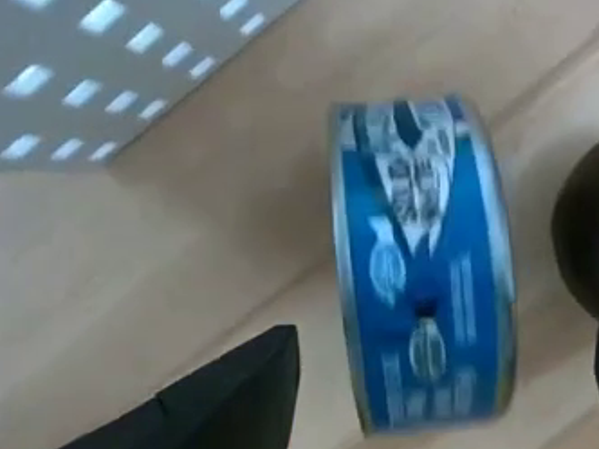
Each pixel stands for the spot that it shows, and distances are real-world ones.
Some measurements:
The vector from the spot at pixel (596,186) to the spot at pixel (53,170) has a length of 15.1 cm.
The vector from the spot at pixel (457,73) to the spot at pixel (376,27) has a length of 3.0 cm.
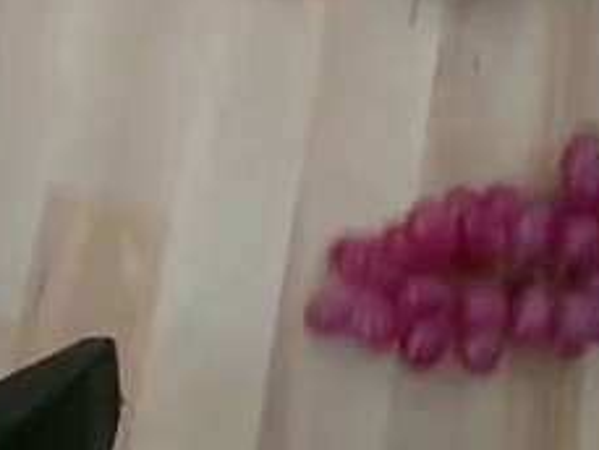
The vector from the spot at pixel (126,333) to the spot at pixel (61,359) has a length of 19.9 cm.
The vector from the spot at pixel (419,51) to the spot at pixel (427,19) has a length of 1.4 cm.
